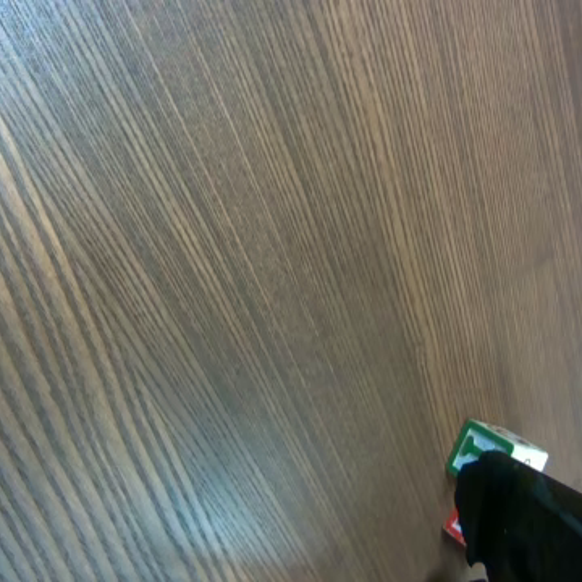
Q: Test item: indicate whether the green-and-white cube near 484,437 is located left or right of the gripper.
(a) left
(b) right
A: b
Q: Is the green-and-white cube near 484,437 still farther away than 0.2 m along the line the tool tip is pointing?
(a) No
(b) Yes
A: a
